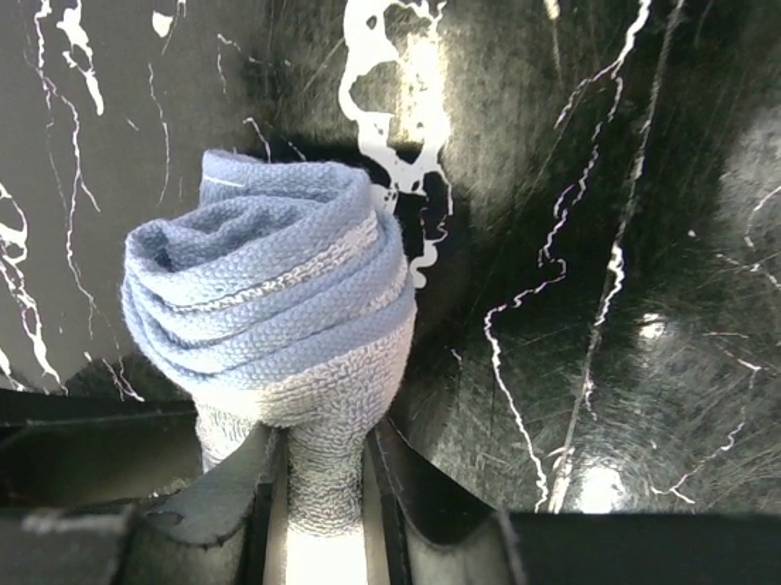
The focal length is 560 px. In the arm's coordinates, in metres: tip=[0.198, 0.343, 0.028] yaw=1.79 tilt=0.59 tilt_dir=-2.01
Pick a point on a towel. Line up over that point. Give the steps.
Towel: at (269, 300)
Going straight down, the gripper lands at: (358, 381)
Gap right in the picture ≈ 0.003 m
Gap up in the picture ≈ 0.046 m
Picture right, in the arm's axes = (cos(yaw), sin(yaw)) = (cos(1.79), sin(1.79)) = (-0.217, 0.976)
Picture up, in the arm's axes = (-sin(yaw), cos(yaw)) = (-0.976, -0.217)
Move = gap right * picture right + gap up * picture up = 0.003 * (-0.217, 0.976) + 0.046 * (-0.976, -0.217) = (-0.046, -0.007) m
New position = tip + move = (0.198, 0.343) + (-0.046, -0.007) = (0.152, 0.336) m
Length of the move = sqrt((-0.046)^2 + (-0.007)^2) = 0.047 m
Lined up already (within 0.02 m)? 0.047 >= 0.02, so no
